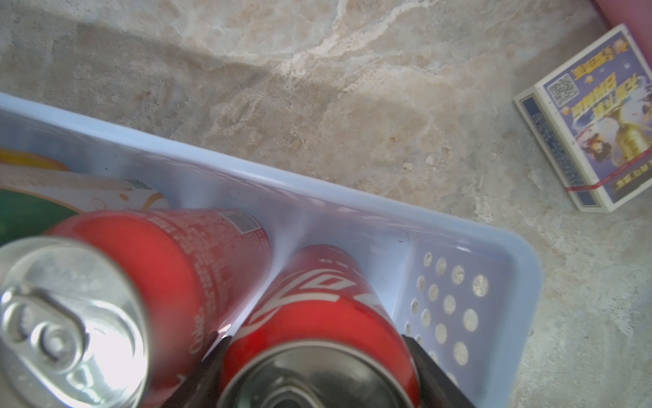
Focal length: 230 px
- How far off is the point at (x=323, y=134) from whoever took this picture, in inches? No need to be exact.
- 7 in
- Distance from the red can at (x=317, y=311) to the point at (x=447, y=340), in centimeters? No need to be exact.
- 8 cm
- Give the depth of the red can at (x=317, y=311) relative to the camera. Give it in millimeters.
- 68 mm
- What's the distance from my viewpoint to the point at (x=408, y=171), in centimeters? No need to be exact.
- 17 cm
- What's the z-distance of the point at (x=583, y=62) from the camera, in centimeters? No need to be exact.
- 14 cm
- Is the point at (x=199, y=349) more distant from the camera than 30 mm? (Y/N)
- Y
